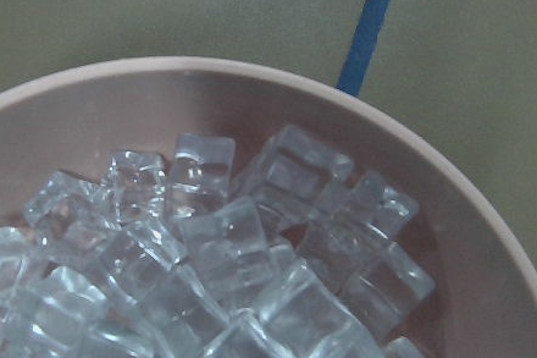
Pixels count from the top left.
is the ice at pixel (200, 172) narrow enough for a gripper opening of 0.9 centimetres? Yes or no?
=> no
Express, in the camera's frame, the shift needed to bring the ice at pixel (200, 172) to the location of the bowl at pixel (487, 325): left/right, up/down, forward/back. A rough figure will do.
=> right 8 centimetres, down 4 centimetres, back 2 centimetres
